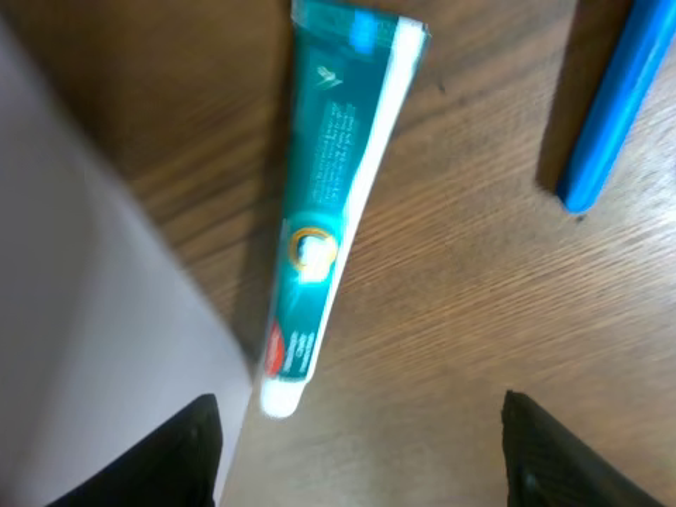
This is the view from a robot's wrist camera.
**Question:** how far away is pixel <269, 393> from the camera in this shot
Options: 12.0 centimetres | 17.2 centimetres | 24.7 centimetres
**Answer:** 17.2 centimetres

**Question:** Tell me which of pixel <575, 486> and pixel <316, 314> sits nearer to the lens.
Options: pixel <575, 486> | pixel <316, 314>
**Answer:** pixel <575, 486>

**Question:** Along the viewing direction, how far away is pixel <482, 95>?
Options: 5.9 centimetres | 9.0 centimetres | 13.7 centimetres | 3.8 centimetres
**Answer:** 13.7 centimetres

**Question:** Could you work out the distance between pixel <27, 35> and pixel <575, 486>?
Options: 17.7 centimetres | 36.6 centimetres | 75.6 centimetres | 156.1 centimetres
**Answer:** 17.7 centimetres

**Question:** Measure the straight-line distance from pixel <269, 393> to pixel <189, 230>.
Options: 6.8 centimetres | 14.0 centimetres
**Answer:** 6.8 centimetres

